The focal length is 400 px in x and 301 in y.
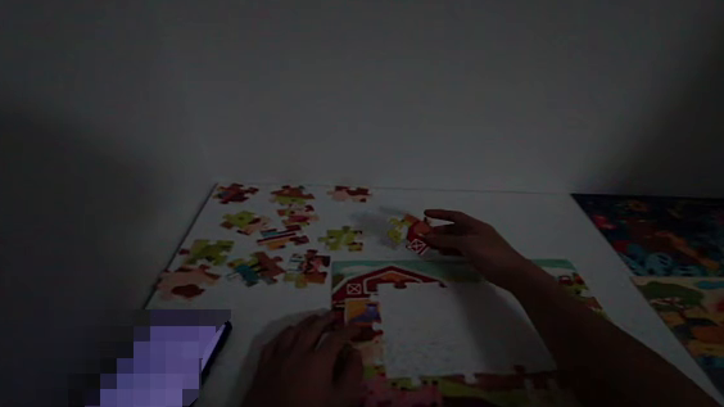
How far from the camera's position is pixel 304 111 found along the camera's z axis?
669mm

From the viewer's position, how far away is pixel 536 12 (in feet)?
2.23

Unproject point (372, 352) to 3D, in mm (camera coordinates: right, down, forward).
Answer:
(11, 194, 376)

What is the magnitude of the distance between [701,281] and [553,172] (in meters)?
0.30

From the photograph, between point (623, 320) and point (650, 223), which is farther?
point (650, 223)

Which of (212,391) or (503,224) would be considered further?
(503,224)

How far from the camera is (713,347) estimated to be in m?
0.39

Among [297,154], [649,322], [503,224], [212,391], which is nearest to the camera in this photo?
[212,391]

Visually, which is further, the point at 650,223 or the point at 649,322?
the point at 650,223

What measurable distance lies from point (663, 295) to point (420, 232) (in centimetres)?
32.3

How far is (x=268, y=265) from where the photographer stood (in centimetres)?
48.5

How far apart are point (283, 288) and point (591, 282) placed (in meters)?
0.38

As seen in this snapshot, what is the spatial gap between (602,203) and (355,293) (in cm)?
48.2

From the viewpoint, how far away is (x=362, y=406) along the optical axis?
32.7 centimetres

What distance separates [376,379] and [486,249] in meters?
0.20

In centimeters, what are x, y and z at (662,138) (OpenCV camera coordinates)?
(52.2, -14.9, 66.4)

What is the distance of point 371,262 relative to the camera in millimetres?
497

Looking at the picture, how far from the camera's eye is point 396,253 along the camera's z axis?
514 millimetres

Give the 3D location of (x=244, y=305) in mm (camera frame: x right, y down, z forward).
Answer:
(-124, 147, 430)

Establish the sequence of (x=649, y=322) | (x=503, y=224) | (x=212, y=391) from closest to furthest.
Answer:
(x=212, y=391) → (x=649, y=322) → (x=503, y=224)

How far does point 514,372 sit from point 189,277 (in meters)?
0.37

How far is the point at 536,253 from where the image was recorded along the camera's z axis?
530mm

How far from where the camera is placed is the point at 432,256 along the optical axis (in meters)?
0.48
